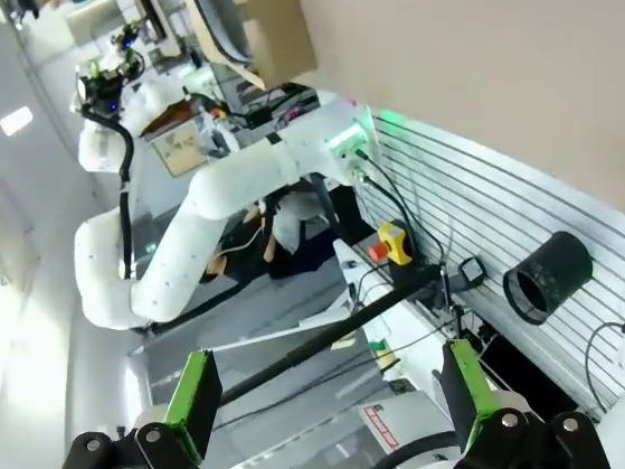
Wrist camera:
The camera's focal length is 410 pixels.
How far from the camera would you say the surface at column 346, row 410 is? A rough figure will do.
3.43 m
I want to know how far the surface at column 237, row 142 is from the camera. A rough figure will do.
2.51 m
Check which of the surface at column 36, row 105 and the surface at column 131, row 292 is farther from the camera.
The surface at column 36, row 105
